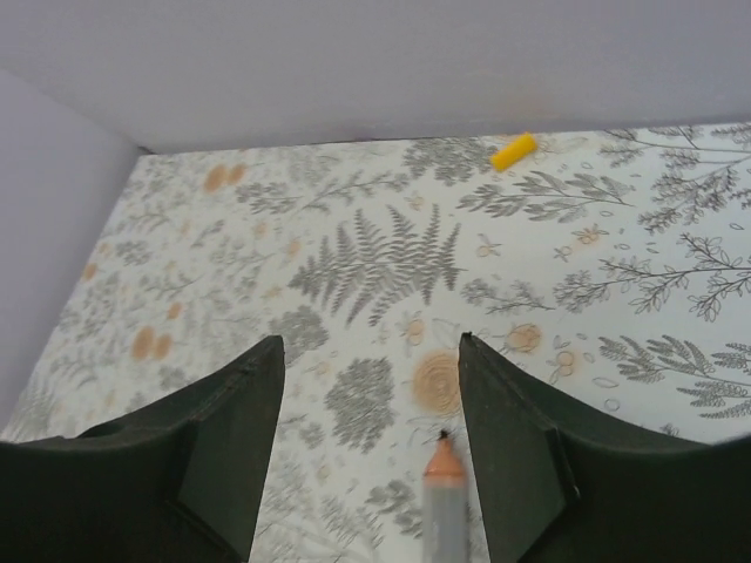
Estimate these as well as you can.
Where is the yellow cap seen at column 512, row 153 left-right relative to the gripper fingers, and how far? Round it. Right: 9 cm.
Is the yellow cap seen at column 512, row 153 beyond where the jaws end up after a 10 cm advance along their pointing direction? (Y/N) Y.
